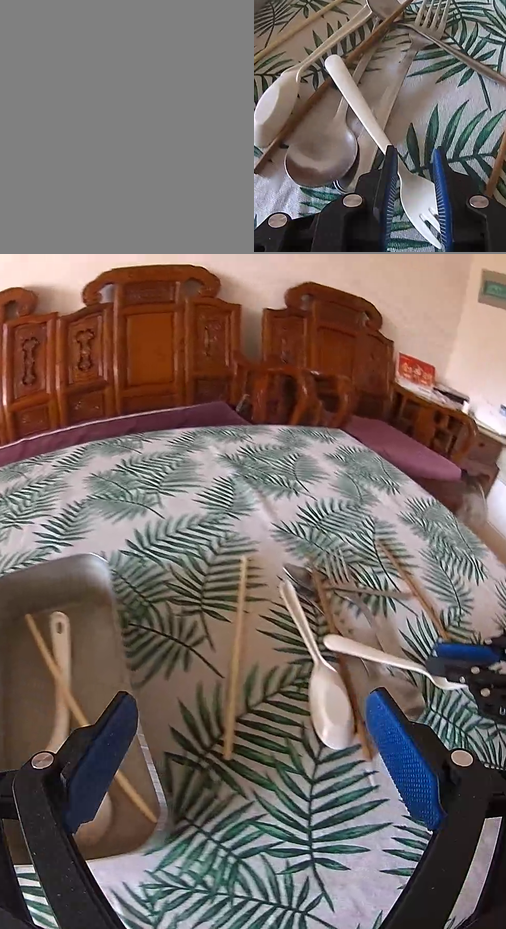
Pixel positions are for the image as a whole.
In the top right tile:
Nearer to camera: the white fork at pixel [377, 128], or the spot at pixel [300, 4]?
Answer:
The white fork at pixel [377, 128].
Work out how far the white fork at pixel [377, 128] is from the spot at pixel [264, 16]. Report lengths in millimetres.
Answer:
204 mm.
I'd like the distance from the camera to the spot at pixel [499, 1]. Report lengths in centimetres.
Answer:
19.5 cm.
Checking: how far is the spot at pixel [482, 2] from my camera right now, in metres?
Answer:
0.199 m.
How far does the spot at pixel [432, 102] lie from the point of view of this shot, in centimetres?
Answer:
15.9 cm.
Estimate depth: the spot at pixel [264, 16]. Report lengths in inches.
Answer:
9.5 in.
